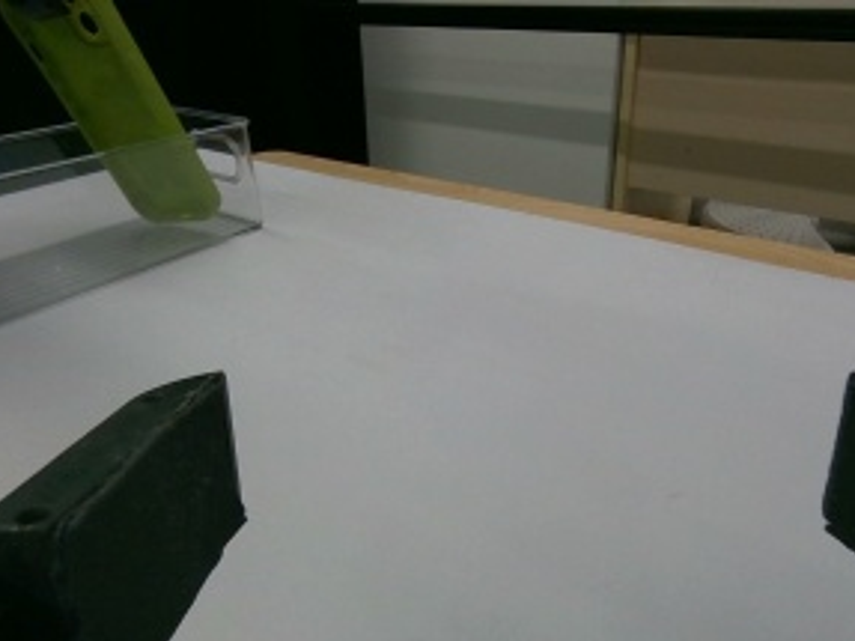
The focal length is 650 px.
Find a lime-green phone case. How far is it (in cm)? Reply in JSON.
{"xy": [72, 34], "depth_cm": 36.8}
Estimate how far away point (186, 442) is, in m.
0.077
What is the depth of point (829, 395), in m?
0.267
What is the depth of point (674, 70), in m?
1.338
